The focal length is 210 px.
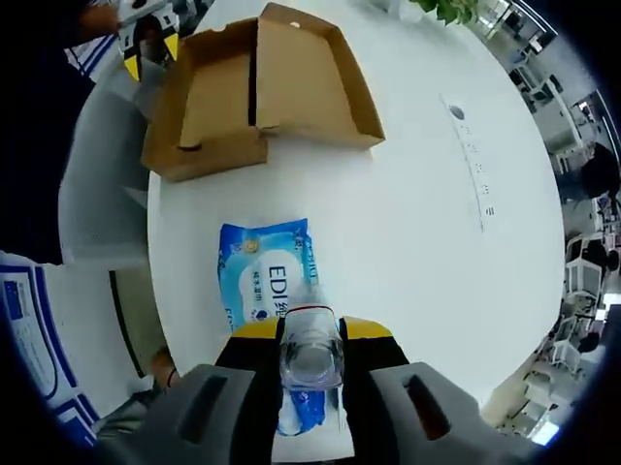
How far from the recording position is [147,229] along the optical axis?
10.14 inches

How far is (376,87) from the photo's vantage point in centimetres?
29.0

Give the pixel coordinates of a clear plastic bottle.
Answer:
[310,354]

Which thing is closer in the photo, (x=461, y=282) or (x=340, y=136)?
(x=340, y=136)

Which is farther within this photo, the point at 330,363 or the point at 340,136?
the point at 340,136

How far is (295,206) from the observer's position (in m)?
0.26

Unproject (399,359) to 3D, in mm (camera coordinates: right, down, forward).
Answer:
(33, 50, 60)

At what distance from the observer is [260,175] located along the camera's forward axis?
0.878ft

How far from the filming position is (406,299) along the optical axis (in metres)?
0.26

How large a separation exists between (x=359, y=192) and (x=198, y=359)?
0.35 meters

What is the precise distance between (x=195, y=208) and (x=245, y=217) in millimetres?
82

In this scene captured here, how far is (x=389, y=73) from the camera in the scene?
296mm

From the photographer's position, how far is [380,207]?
267 millimetres

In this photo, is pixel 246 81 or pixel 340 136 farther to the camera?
pixel 246 81

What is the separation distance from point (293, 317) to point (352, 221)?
7.21 inches

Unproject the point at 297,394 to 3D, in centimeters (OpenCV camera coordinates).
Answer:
(-1.7, 20.4, 19.0)

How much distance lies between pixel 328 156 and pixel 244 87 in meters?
0.20

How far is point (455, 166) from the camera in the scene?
0.913 ft

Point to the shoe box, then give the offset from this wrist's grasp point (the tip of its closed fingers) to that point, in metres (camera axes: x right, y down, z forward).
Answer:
[257,87], offset (-0.073, -0.217, 0.059)
